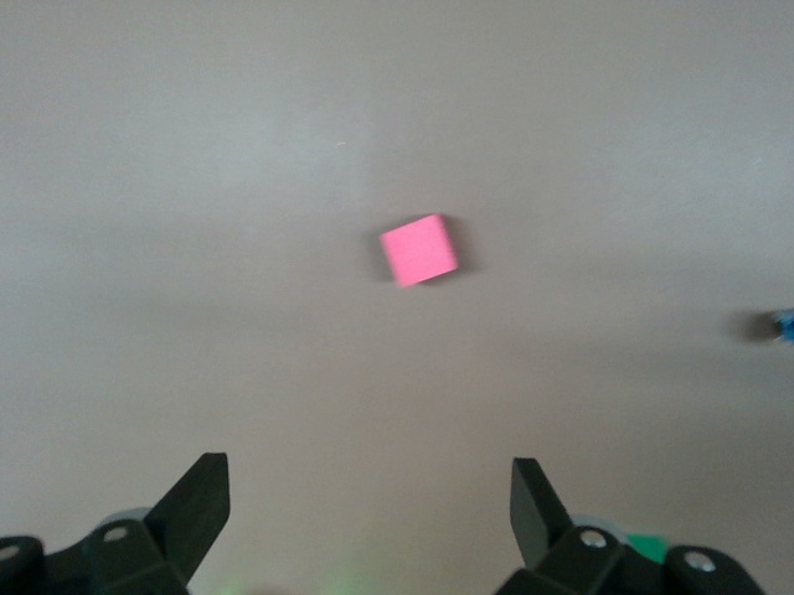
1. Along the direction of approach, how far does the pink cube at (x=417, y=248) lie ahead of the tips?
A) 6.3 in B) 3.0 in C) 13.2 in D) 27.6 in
C)
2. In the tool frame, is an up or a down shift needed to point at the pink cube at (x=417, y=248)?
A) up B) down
A)
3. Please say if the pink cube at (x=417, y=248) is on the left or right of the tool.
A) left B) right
B)
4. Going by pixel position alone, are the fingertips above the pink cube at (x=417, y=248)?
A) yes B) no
B)
